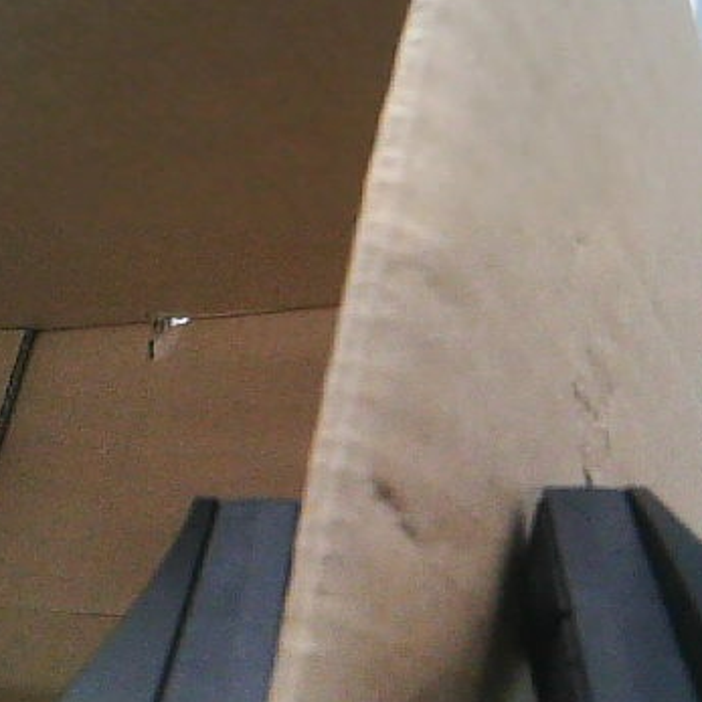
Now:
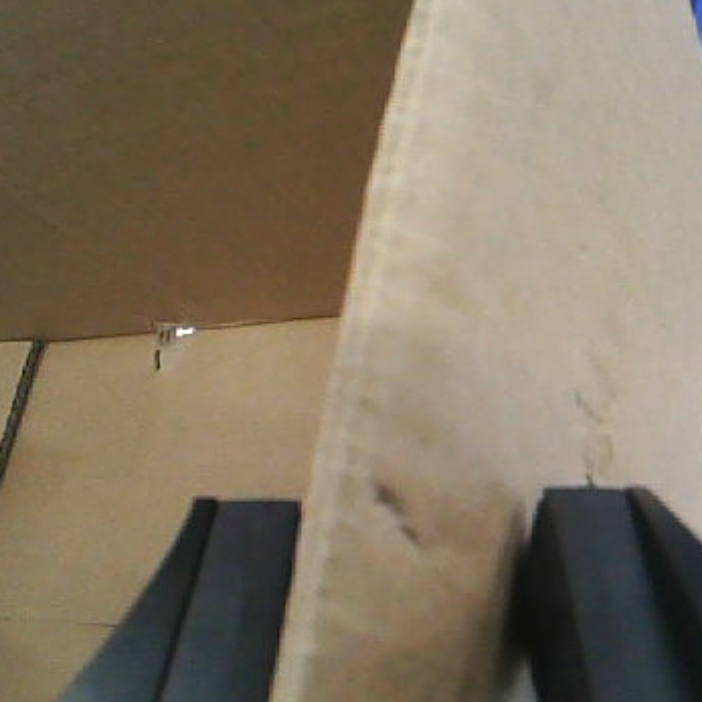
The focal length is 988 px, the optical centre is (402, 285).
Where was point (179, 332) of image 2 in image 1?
[173, 322]
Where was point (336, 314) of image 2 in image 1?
[333, 307]
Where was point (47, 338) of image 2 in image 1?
[40, 327]
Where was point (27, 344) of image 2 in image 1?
[20, 333]
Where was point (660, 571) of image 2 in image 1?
on the gripper
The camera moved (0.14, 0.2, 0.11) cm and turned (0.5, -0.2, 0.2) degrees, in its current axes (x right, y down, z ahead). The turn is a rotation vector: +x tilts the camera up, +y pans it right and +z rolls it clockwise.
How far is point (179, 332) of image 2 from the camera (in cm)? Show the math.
Match in image 1: (173, 322)
Lens distortion: small
Without the rotation = (173, 322) rotated by (-0.5, 0.2, -0.2) degrees = (177, 331)
Shift in x = 177 - 179 = -2 px, too small to triangulate
Estimated depth ~ 40.0 cm
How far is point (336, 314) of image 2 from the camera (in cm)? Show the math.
Match in image 1: (333, 307)
Lens distortion: small
Without the rotation = (333, 307) rotated by (-0.5, 0.2, -0.2) degrees = (337, 316)
Shift in y = 316 - 314 = 2 px, too small to triangulate
Estimated depth ~ 37.8 cm
